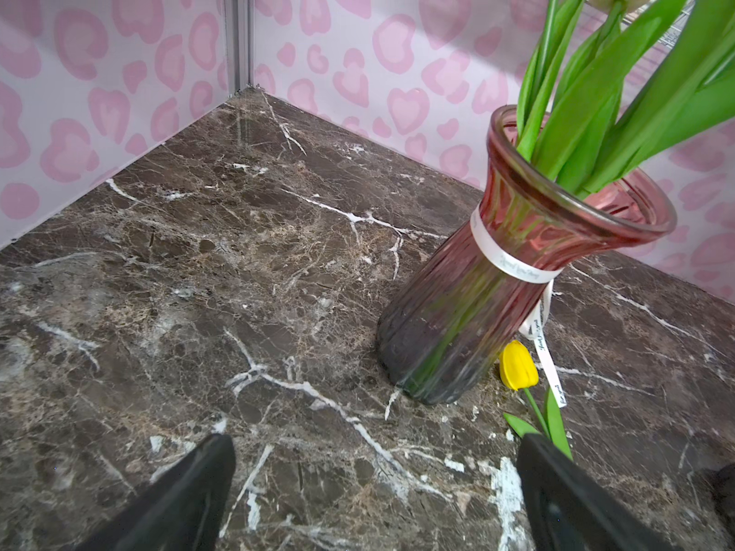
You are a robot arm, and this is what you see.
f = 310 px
The flower located at x=518, y=370: how far in front of the fingers, along the direction the hand points?
(a) 114 millimeters
(b) 249 millimeters
(c) 368 millimeters
(d) 169 millimeters
d
If the gripper were to line up with the flower located at x=518, y=370, would it shift left or right?
(a) right
(b) left
a
